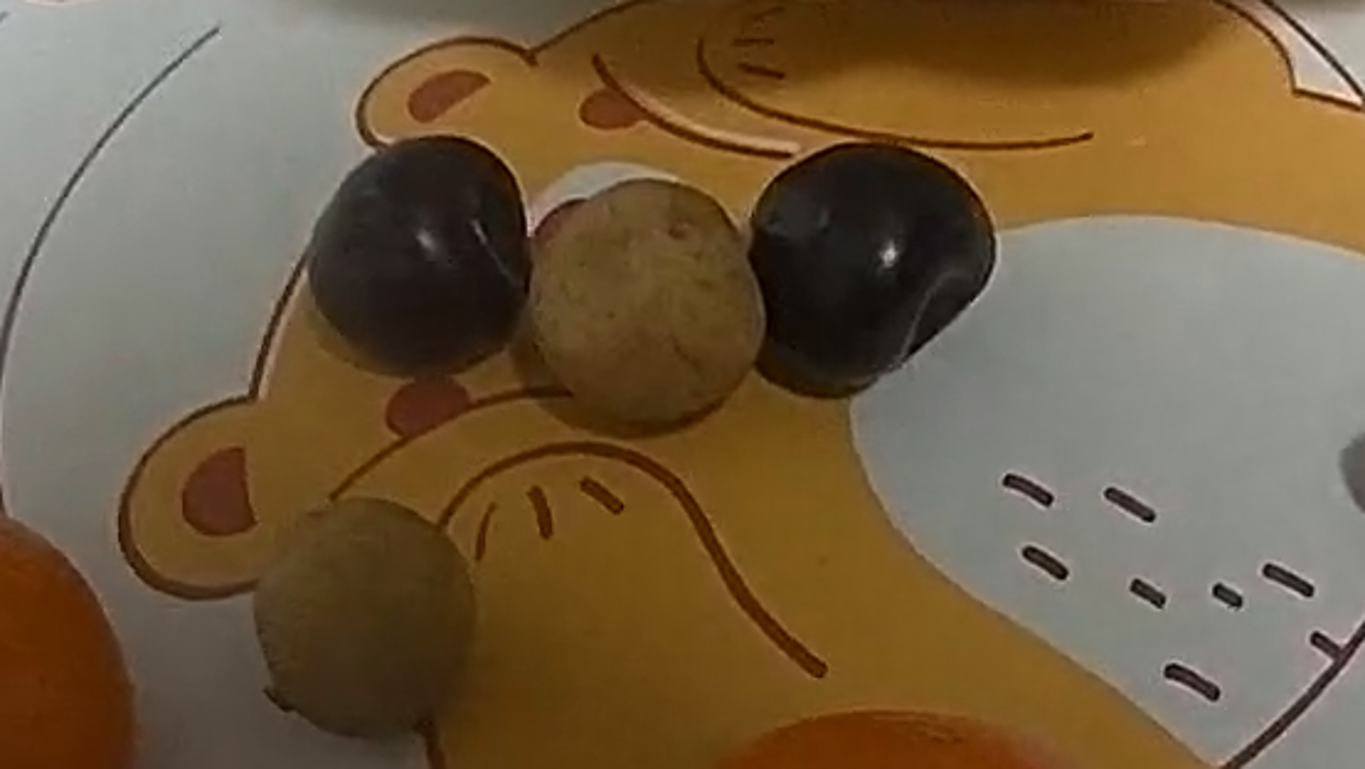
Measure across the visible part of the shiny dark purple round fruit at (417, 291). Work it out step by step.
Actual size ≈ 2.8 cm
Opposite edges: (417, 139), (417, 378)
Apparent size = 378 - 139 = 239 px
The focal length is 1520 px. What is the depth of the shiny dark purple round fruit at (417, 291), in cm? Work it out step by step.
Distance from the camera = focal length · actual size / apparent size = 1520 · 2.8 / 239 = 17.8 cm
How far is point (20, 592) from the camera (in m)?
0.129
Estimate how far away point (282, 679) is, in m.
0.142
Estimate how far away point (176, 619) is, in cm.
16.2
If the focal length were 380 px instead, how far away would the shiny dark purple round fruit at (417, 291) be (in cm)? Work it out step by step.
Distance from the camera = focal length · actual size / apparent size = 380 · 2.8 / 239 = 4.5 cm
